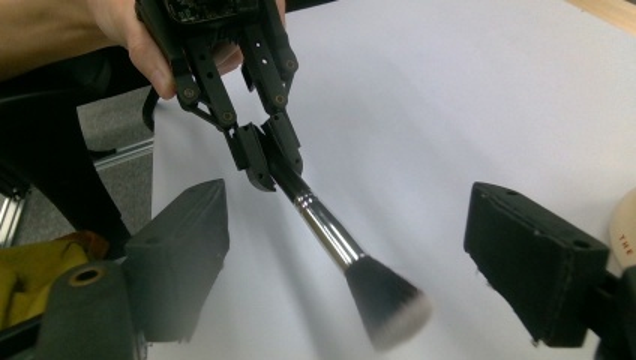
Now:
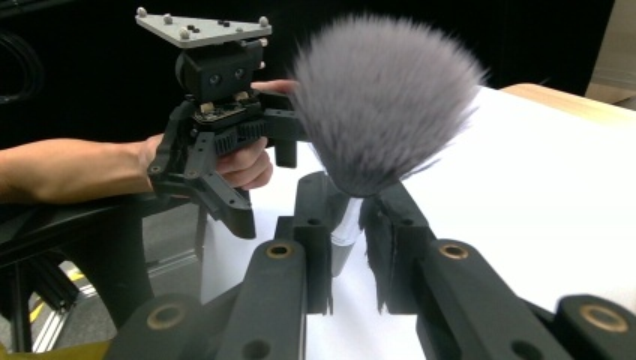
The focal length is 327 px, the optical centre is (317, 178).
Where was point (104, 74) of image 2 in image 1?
out of view
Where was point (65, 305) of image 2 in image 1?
[18, 192]
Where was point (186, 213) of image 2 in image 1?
[141, 99]
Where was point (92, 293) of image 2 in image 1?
hidden
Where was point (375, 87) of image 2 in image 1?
moved
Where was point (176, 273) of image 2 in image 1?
[136, 163]
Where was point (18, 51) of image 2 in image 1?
out of view
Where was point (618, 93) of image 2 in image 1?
out of view
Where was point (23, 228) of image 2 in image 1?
out of view
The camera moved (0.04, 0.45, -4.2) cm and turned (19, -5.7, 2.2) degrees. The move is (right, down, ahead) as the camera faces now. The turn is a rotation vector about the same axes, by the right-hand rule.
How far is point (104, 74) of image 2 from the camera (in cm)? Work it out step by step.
Same point in image 1: out of view, so can't triangulate
Depth ≈ 79.4 cm
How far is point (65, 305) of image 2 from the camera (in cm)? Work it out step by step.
Same point in image 1: (18, 192)
Lens distortion: small
With the camera's turn undone = (18, 192) rotated by (-19, 5.7, -2.2) degrees = (57, 312)
Shift in x = 57 - 65 = -8 px, too small to triangulate
Depth ≈ 131.8 cm
